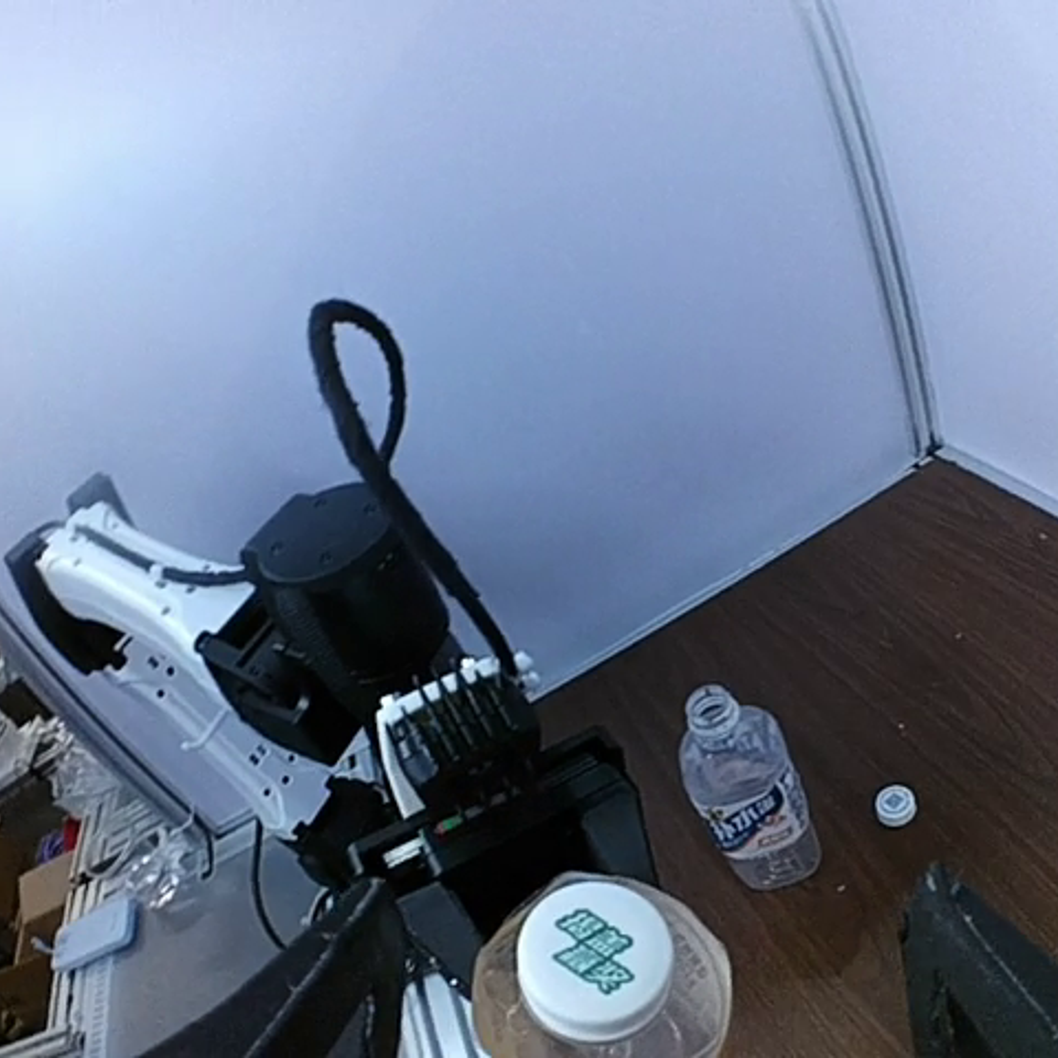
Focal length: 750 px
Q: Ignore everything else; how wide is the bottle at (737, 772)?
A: around 6.5 cm
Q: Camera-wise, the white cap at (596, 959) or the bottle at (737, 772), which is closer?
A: the white cap
